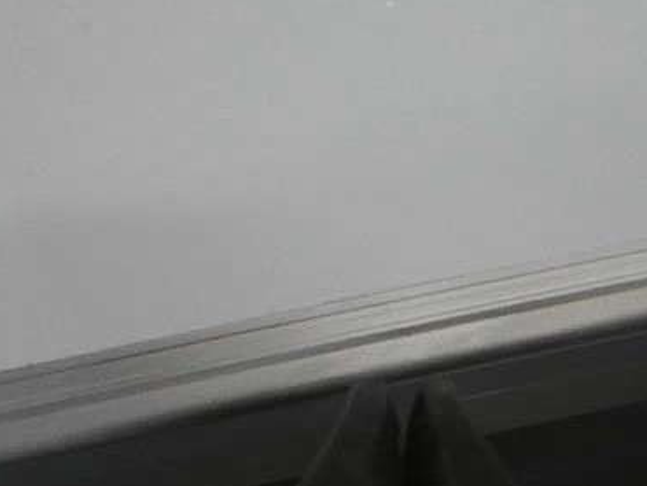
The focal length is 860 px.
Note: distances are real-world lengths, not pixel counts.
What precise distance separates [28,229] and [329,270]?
0.069 m

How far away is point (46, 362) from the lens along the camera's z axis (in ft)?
0.668

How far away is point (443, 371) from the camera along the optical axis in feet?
0.652

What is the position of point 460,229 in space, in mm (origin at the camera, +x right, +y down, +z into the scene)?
(33, -3, 203)

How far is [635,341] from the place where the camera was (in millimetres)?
199

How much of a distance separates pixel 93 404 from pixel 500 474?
0.133 meters

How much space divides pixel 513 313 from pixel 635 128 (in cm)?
5.5

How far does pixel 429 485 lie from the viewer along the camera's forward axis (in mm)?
89

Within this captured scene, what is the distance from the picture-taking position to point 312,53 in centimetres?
20.7

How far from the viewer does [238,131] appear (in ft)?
0.676

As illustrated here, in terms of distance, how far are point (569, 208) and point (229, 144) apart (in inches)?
3.25

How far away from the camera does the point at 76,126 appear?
0.207 m

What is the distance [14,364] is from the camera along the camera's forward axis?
0.203 m

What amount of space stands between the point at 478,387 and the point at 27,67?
0.129 meters

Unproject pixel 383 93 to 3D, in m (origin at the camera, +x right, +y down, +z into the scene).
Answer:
(0.015, -0.036, 0.206)

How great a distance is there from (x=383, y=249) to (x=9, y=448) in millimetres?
90

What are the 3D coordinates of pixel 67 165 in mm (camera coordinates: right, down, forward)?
(-59, -18, 206)

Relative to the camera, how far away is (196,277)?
0.204 m
